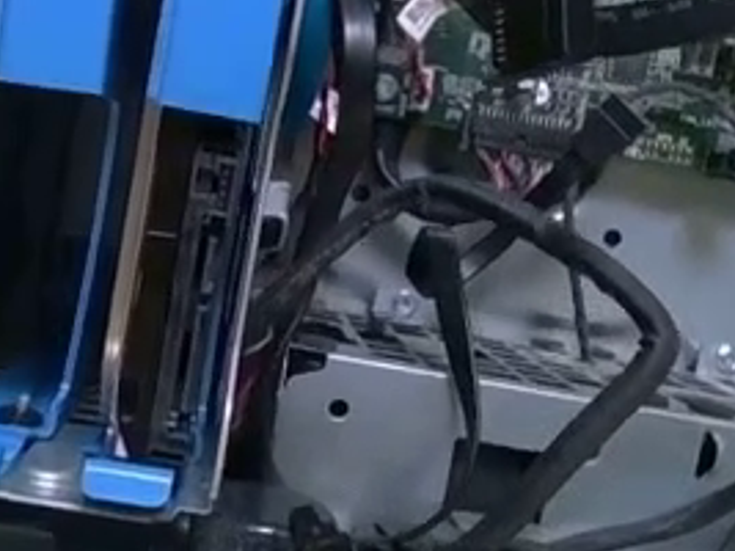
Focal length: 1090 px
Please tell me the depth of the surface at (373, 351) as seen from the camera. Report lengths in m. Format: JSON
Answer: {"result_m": 0.273}
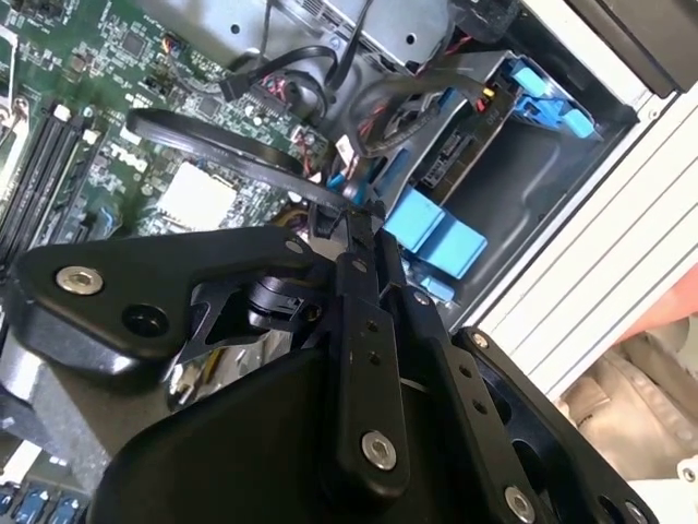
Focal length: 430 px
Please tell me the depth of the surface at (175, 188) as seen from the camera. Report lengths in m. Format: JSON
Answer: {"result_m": 0.317}
